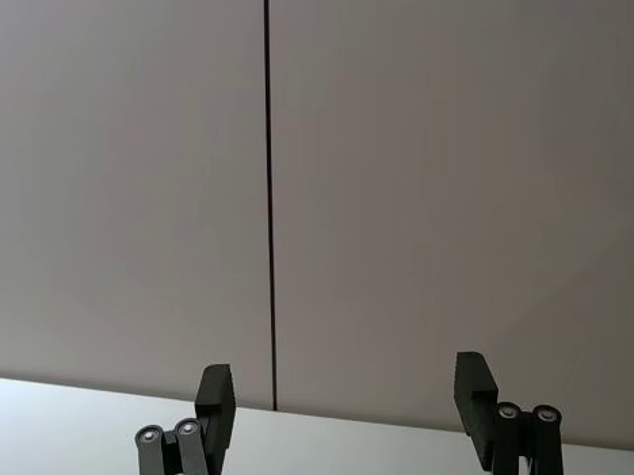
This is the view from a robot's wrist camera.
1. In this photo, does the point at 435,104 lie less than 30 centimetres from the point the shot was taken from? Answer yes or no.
No.
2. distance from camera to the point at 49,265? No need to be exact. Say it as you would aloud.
Fifty-eight centimetres.
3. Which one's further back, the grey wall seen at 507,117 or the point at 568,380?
The point at 568,380.
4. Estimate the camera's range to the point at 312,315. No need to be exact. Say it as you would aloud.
Fifty-five centimetres.
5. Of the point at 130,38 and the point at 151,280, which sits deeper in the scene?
The point at 151,280.
